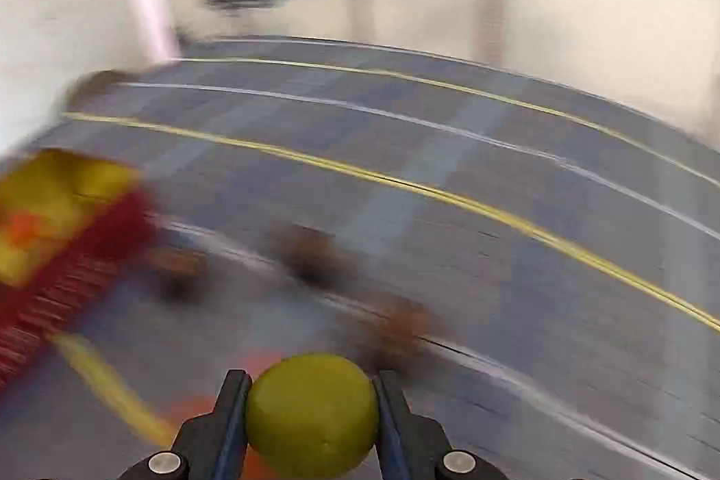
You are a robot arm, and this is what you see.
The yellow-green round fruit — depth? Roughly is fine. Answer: Around 10 centimetres.
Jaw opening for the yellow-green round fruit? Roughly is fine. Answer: Around 3 centimetres.
